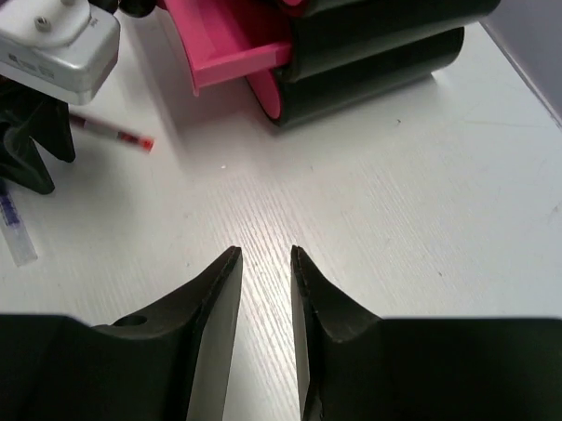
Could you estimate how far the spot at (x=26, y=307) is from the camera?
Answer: around 26.1cm
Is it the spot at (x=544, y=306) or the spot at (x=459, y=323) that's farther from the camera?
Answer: the spot at (x=544, y=306)
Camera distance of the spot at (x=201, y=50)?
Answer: around 24.1cm
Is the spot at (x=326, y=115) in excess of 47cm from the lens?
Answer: no
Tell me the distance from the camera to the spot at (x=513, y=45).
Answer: around 42.2cm
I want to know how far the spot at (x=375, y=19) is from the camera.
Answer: around 25.5cm
